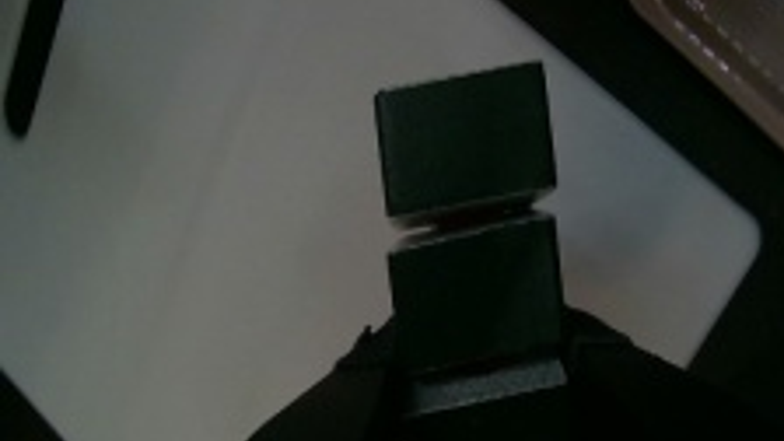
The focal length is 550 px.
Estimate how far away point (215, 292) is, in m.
0.287
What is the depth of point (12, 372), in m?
0.335
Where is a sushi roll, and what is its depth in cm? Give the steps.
Location: (467, 148)
Edges: (398, 349), (562, 336)
Span in pixels = √((562 − 398)² + (349 − 336)²) = 165 px
Real span ≈ 3.3 cm
Depth = focal length × real span ÷ span in pixels = 550 × 3.3 ÷ 165 = 11.0 cm
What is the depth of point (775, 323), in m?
0.212
